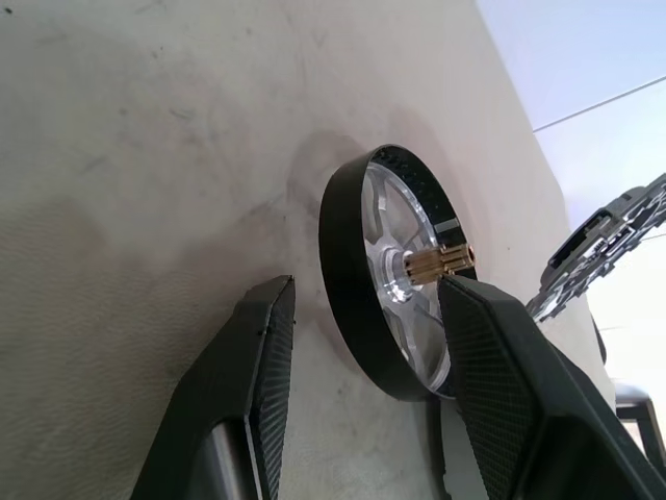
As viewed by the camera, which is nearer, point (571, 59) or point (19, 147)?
point (19, 147)

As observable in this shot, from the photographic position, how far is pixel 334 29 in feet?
0.55

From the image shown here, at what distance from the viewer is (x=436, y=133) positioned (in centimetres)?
23.8

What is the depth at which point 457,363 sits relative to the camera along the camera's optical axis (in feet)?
0.35

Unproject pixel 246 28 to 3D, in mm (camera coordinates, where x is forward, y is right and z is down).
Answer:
(123, -26, -67)

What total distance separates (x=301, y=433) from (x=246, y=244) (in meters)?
0.05

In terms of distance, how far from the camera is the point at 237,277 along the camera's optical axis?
0.10 m

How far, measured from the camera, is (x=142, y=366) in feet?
0.24

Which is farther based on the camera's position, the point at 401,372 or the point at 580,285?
the point at 580,285

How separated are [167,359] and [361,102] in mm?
132

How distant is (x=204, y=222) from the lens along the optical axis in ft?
0.31

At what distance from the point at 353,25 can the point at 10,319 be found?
0.18 metres

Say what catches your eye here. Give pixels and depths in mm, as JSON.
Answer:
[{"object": "brass pinion", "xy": [437, 261], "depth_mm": 154}]

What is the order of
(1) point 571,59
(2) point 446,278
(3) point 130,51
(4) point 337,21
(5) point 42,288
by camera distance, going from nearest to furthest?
(5) point 42,288
(3) point 130,51
(2) point 446,278
(4) point 337,21
(1) point 571,59

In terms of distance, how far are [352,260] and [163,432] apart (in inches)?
2.29

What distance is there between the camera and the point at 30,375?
6.1 centimetres

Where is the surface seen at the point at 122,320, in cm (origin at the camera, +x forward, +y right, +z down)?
(7.3, -3.8, 1.2)

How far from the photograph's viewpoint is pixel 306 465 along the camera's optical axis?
0.10 metres
